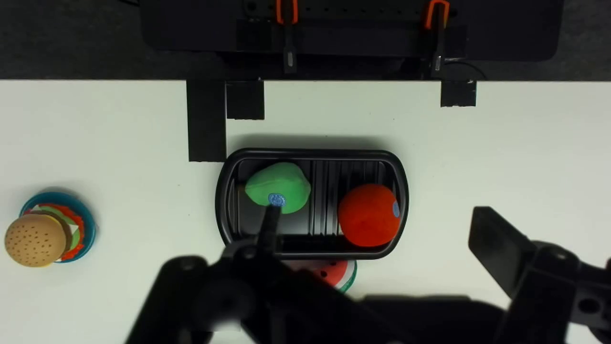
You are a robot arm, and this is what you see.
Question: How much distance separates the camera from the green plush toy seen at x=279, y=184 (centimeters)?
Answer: 42.6 cm

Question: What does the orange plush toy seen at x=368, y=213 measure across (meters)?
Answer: 0.077 m

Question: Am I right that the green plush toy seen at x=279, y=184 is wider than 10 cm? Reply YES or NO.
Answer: NO

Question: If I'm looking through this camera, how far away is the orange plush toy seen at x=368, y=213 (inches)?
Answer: 16.7 in

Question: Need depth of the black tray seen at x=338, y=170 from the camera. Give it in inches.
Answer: 19.1 in

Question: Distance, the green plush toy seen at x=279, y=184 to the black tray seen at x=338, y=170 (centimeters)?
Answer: 9.8 cm

